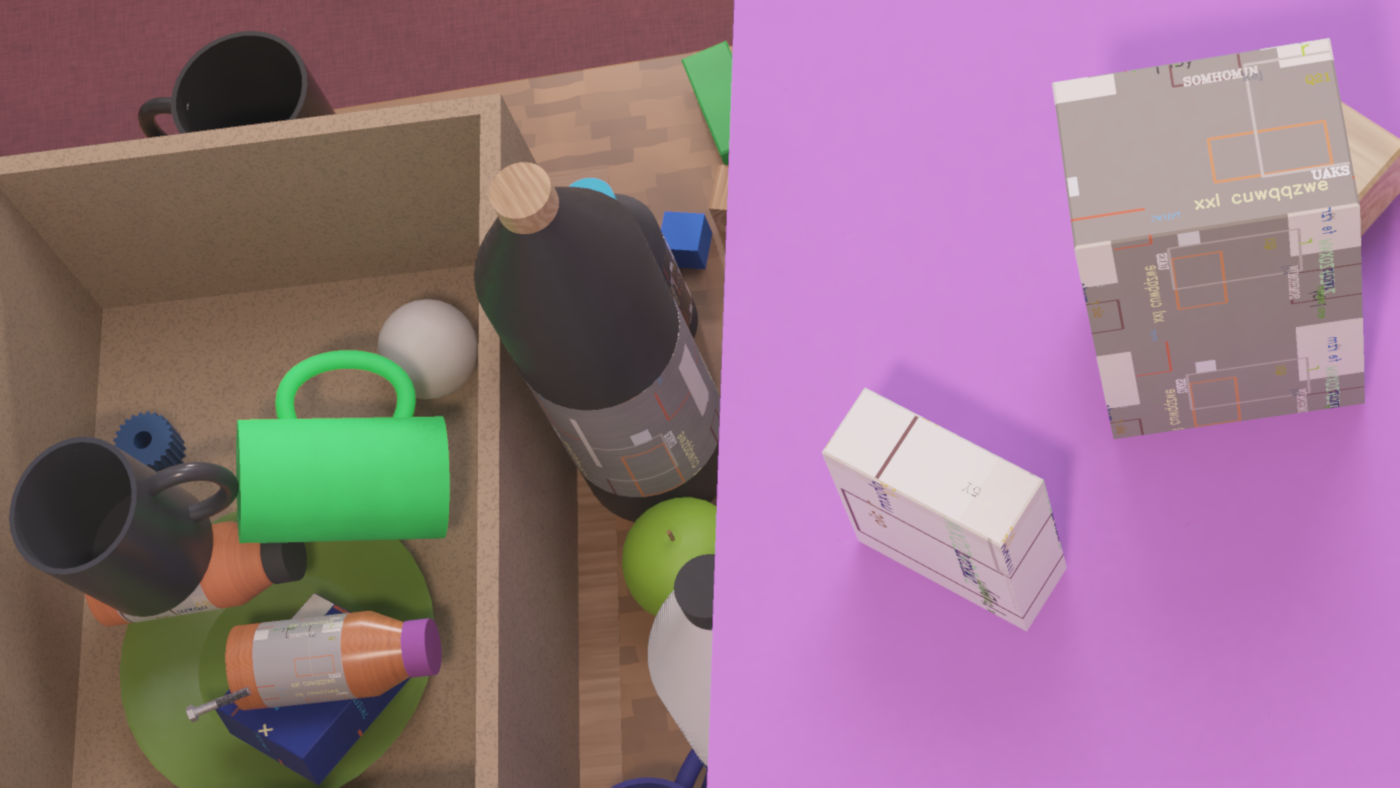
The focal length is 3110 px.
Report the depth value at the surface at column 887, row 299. Around 116 cm.
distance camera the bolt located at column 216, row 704 The bolt located at column 216, row 704 sits about 163 cm away.
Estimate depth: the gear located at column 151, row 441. That's 178 cm.
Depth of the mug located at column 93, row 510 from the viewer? Around 169 cm.
